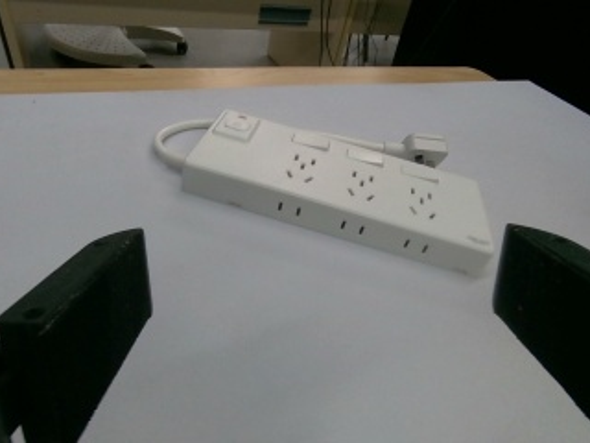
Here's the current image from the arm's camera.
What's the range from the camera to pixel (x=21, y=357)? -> Close to 6 centimeters.
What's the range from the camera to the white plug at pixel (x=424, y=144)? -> Close to 34 centimeters.
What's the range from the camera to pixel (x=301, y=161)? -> Close to 29 centimeters.
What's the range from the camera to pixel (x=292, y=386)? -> Close to 19 centimeters.
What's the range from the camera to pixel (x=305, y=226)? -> Close to 28 centimeters.
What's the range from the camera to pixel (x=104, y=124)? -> Close to 32 centimeters.
